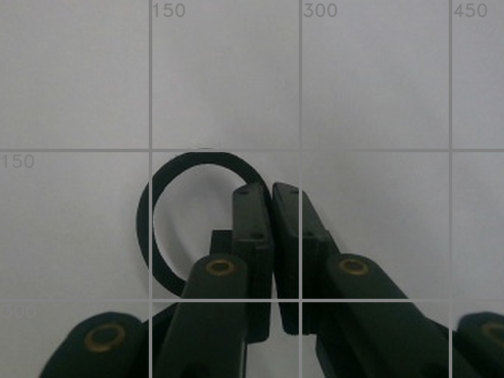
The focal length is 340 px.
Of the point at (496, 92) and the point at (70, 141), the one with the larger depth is the point at (496, 92).
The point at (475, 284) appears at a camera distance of 13.2 centimetres.
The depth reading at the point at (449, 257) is 13.2 centimetres.
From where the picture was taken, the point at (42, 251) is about 11.7 centimetres away.
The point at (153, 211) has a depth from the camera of 12.2 centimetres.
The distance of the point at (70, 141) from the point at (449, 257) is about 15.0 centimetres.
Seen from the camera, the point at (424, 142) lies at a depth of 14.0 centimetres.
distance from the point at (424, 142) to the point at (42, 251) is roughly 15.0 centimetres
